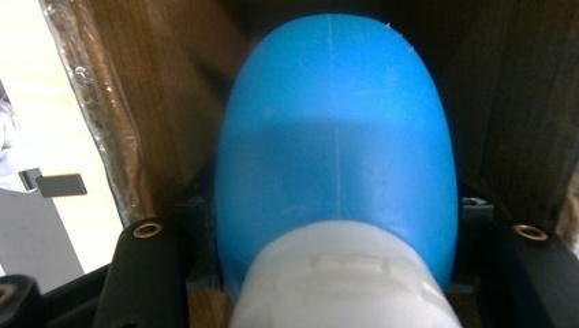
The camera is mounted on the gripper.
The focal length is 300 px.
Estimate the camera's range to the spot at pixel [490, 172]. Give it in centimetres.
Approximately 7.4 centimetres.
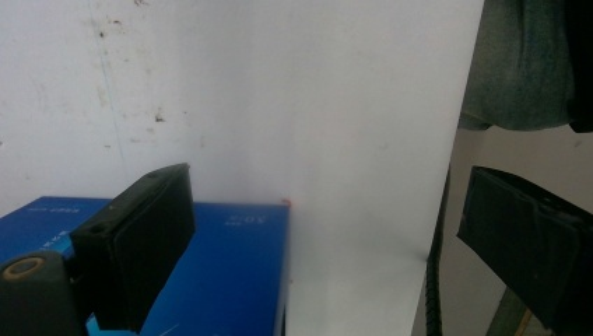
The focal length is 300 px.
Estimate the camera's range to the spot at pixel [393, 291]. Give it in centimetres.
Approximately 32.8 centimetres.
